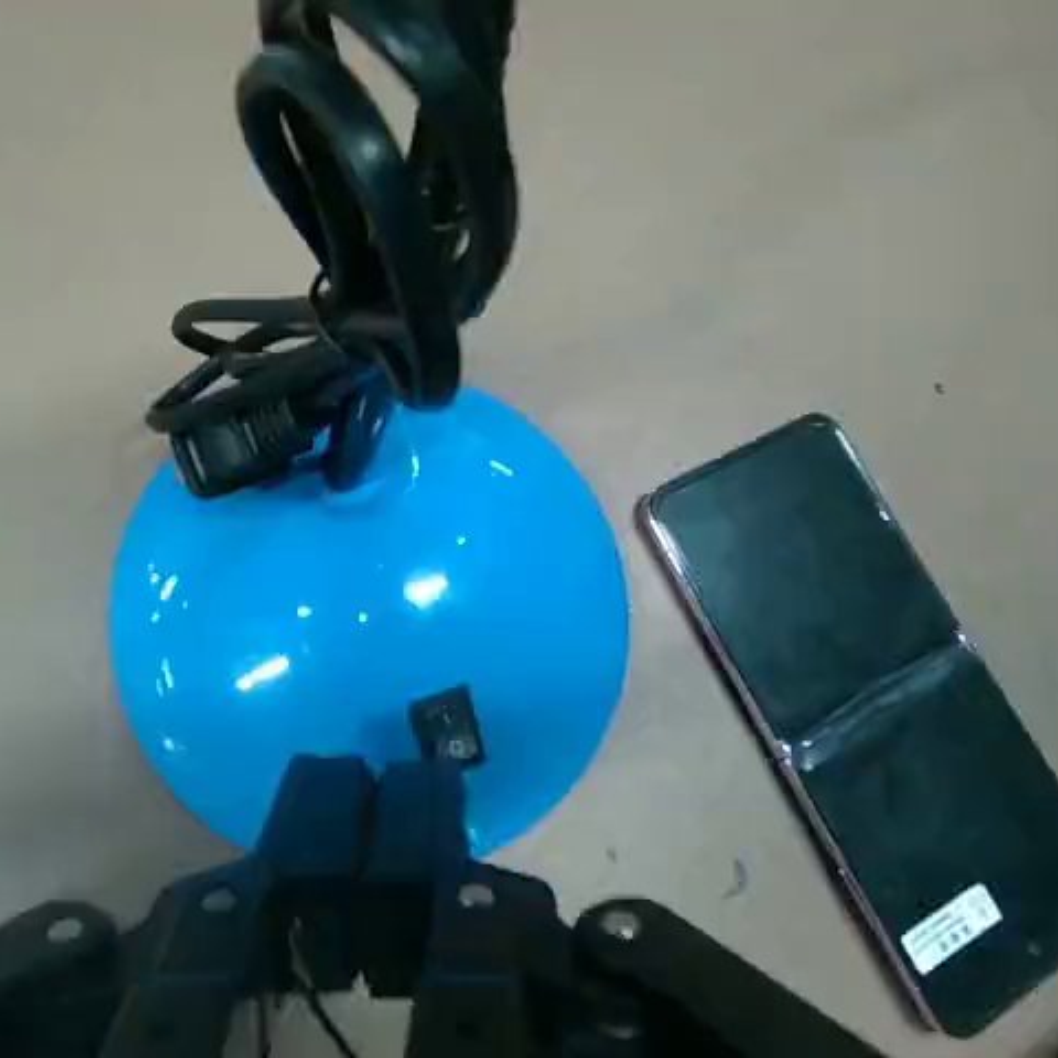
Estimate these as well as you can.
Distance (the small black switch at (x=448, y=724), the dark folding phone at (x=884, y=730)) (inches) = 5.4
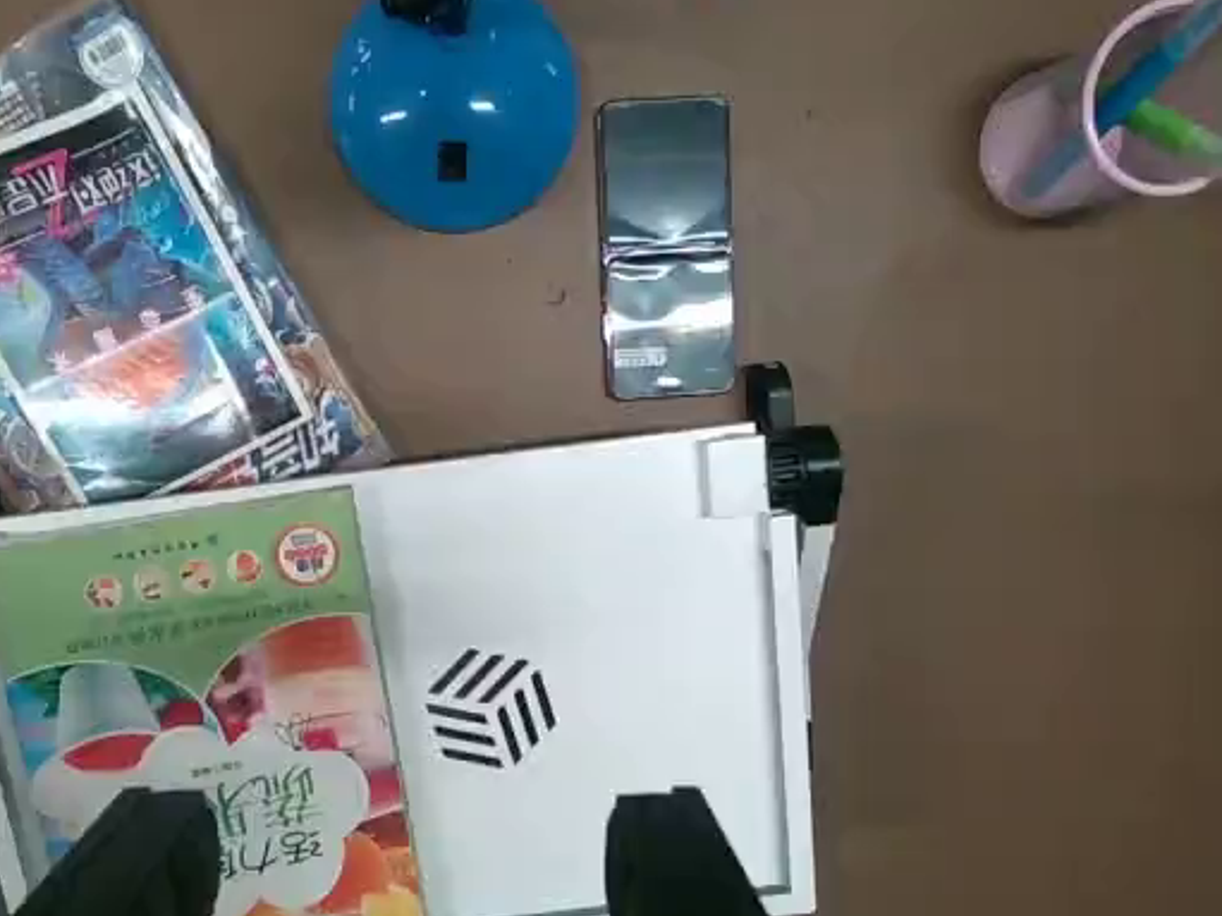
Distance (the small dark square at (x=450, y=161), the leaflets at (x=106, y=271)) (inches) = 7.9
